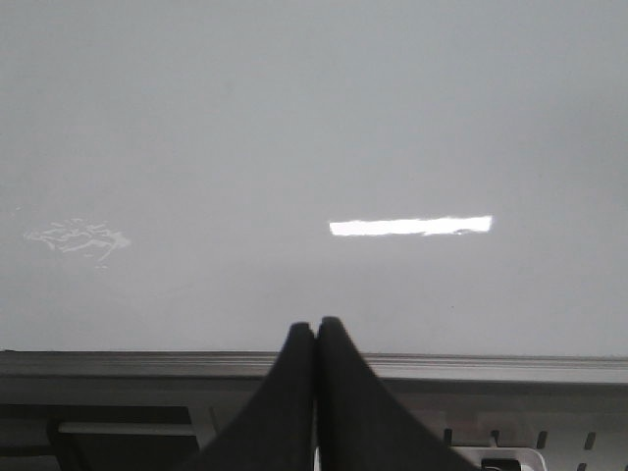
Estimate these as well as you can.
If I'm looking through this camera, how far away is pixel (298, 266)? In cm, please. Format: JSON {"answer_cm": 35.5}
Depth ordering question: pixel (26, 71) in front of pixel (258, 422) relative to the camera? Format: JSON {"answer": false}
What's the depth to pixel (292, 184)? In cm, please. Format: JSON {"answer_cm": 35.8}
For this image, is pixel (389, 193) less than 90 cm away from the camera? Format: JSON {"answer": true}
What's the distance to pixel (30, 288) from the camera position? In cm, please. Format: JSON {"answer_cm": 38.2}
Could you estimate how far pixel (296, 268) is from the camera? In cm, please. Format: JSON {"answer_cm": 35.6}
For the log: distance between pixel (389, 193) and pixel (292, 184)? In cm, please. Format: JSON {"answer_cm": 7.1}
